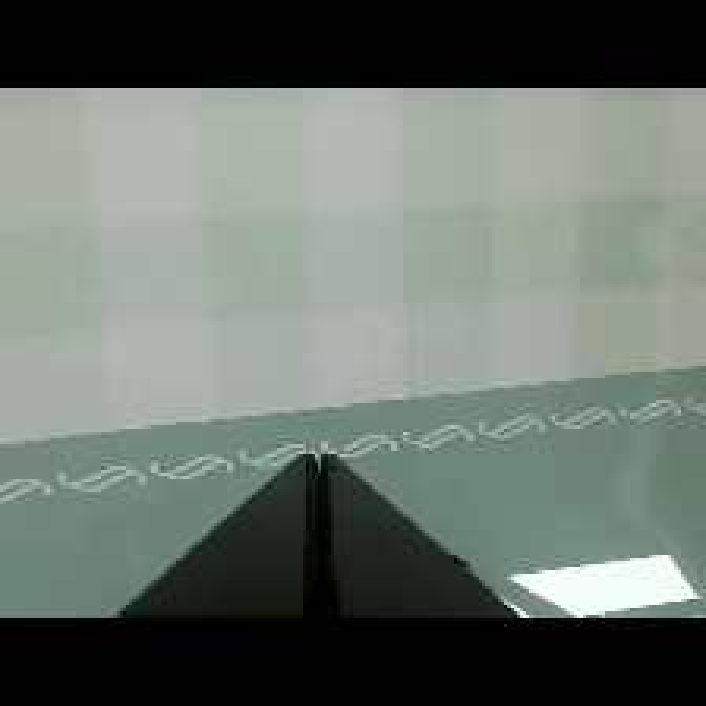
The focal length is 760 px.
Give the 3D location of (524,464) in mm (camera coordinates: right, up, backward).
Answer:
(89, -45, -344)

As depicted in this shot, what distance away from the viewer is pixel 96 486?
11.65 inches

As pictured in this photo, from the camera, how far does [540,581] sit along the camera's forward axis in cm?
35.9

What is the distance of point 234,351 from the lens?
0.30 meters

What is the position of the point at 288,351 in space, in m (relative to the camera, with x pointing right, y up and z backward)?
(-0.016, 0.006, -0.305)

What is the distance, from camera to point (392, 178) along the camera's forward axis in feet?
0.99

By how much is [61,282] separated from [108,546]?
0.349ft

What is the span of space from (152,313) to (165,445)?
53 millimetres

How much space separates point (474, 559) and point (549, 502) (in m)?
0.04

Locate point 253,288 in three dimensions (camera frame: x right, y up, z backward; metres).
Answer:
(-0.029, 0.030, -0.296)

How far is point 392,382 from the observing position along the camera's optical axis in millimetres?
320

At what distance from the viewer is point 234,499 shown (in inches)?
12.28

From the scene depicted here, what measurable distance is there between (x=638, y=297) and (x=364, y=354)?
13.0 cm

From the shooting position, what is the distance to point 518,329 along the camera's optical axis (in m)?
0.33

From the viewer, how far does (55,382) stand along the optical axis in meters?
0.28

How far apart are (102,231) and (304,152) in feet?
0.27

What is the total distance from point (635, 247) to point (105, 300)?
0.743ft

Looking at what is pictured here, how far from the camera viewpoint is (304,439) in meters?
0.32
